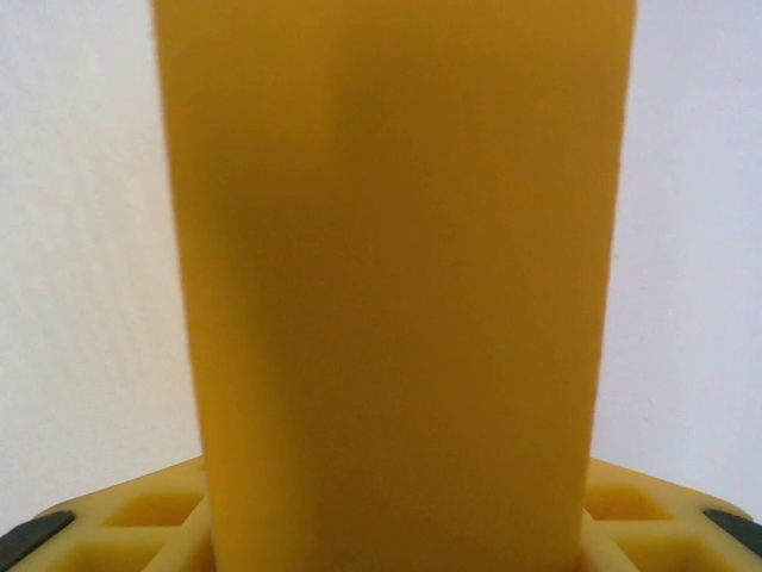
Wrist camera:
vertical offset of the paper box at (393, 274) from the tool axis in the gripper's frame? 5.4cm up
